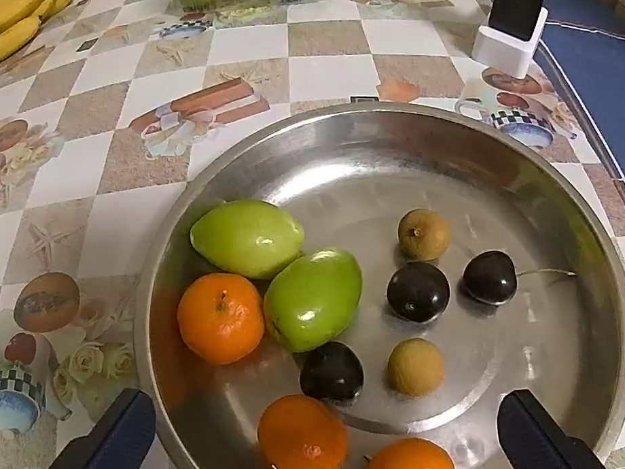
If each were laid down on its own shelf, which would need the shorter shelf, the steel bowl at (346, 170) or the green fruit at (312, 300)?
A: the steel bowl
B: the green fruit
B
On a centred gripper, which side is a bumper pad against the small yellow-brown round fruit at (418, 367) least needed, right or left?
A: right
B: left
B
Held up as a printed transparency and seen from its reverse side, which side of the small yellow-brown round fruit at (418, 367) would the green fruit at (312, 300) be on, left or right?
A: left
B: right
B
